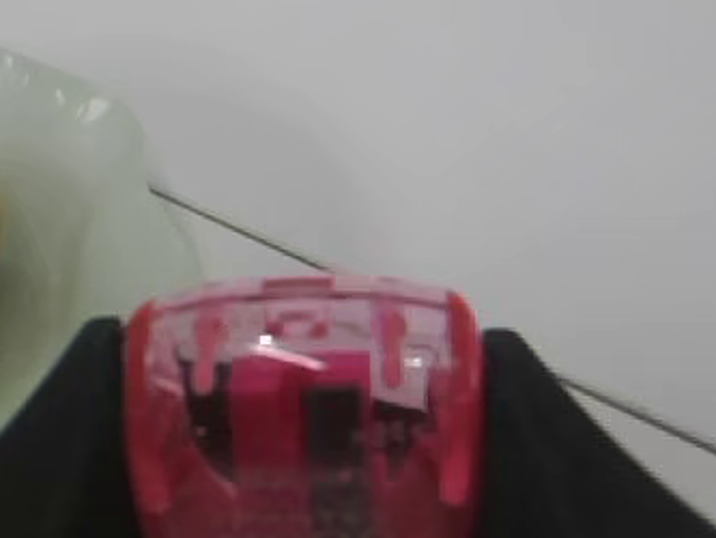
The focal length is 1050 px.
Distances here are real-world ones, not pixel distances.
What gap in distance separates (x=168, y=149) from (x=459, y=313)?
0.27 m

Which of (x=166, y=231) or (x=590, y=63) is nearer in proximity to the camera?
(x=166, y=231)

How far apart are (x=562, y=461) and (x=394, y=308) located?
0.03m

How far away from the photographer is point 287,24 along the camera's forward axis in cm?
40.1

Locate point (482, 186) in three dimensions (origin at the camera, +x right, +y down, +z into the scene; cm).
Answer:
(4.2, -2.8, 35.3)

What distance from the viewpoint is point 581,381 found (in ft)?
1.02

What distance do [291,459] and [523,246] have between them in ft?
0.79

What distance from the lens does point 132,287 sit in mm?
301

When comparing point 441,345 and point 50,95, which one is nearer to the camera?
point 441,345

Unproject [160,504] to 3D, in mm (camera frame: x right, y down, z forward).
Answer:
(-20, 23, 108)

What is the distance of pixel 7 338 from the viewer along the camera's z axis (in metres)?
0.33

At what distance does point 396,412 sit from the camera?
107mm

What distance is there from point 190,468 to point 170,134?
0.908 feet

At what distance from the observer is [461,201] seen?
35.0 centimetres

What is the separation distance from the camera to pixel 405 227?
13.57 inches

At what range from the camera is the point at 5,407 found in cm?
31.3

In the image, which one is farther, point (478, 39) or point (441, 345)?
point (478, 39)

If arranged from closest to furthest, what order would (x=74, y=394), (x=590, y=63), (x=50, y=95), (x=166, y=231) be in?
(x=74, y=394) < (x=166, y=231) < (x=50, y=95) < (x=590, y=63)

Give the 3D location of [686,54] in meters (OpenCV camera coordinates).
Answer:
(0.119, -0.078, 0.383)

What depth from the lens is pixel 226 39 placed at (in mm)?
398

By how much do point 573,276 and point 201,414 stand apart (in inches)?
9.47

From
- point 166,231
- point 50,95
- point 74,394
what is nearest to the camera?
point 74,394
